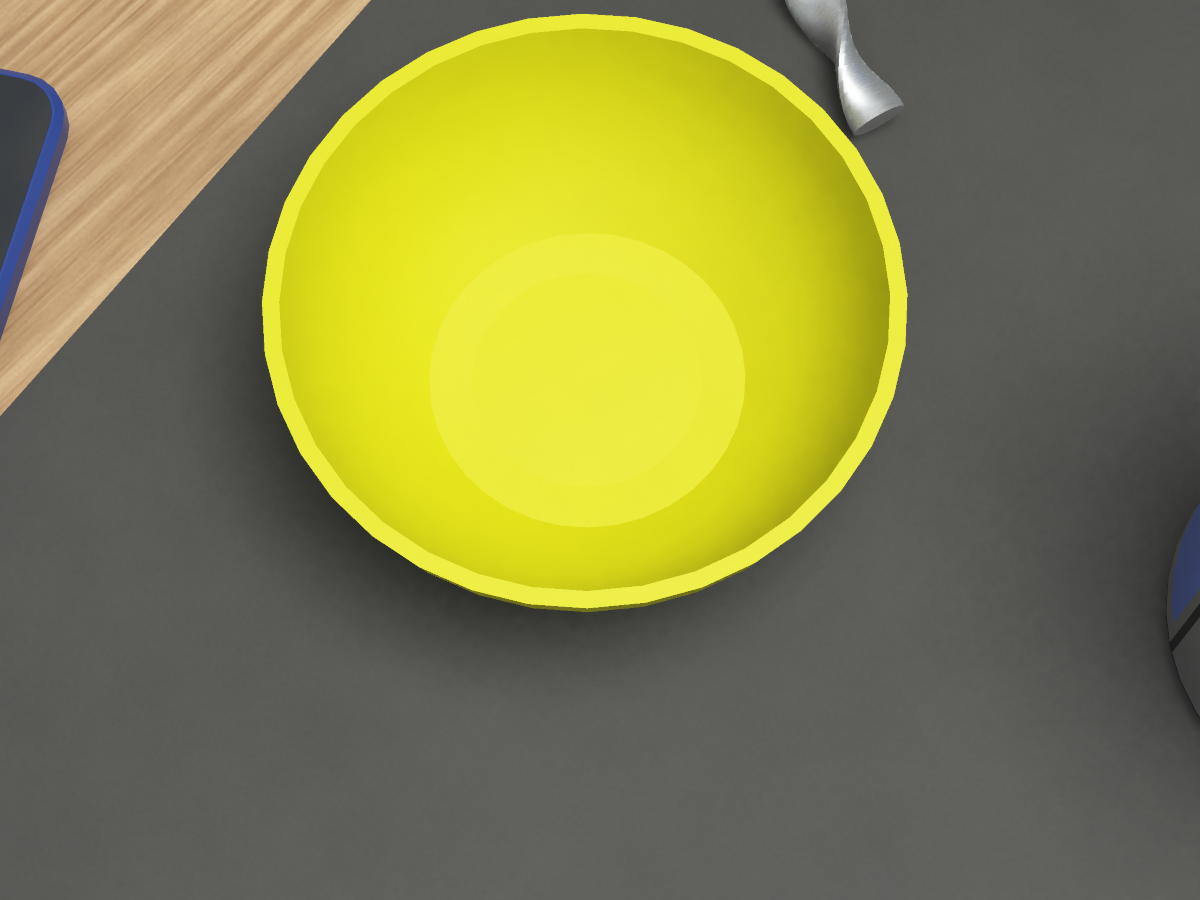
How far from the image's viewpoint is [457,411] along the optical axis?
46.9cm

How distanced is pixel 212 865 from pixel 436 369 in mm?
101

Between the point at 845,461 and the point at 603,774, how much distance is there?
0.243ft

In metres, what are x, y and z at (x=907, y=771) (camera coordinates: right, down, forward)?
(0.055, 0.058, 0.450)

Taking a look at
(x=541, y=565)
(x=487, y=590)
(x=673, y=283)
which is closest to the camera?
(x=487, y=590)

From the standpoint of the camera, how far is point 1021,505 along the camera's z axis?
467mm

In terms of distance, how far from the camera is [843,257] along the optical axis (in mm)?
454

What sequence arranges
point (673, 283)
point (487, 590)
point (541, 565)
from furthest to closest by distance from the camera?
point (673, 283) → point (541, 565) → point (487, 590)

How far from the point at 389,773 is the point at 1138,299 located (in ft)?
0.555

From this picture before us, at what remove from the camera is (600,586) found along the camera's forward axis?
43.7 centimetres

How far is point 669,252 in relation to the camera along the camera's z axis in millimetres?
480

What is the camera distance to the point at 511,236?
0.479m

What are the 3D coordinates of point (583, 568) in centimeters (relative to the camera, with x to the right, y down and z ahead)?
(-0.3, 2.1, 44.8)

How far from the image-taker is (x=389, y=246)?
46.7 centimetres

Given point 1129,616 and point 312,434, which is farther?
point 1129,616

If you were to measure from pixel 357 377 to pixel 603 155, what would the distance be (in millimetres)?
64

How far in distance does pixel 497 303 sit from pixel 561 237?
0.060ft

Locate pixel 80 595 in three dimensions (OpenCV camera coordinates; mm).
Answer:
(-96, 27, 462)

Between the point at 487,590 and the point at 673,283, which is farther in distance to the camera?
the point at 673,283

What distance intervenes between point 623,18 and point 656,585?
108 millimetres

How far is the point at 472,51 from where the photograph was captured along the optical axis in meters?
0.453

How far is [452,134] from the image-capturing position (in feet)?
1.530
